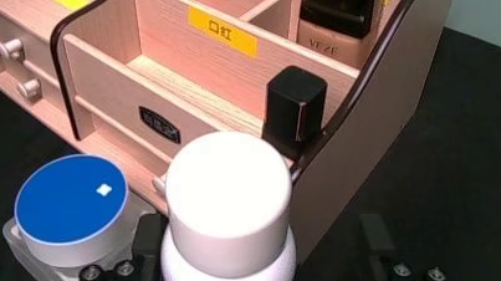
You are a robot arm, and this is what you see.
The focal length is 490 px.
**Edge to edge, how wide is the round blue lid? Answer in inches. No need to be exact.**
2

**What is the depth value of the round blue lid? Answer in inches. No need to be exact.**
9

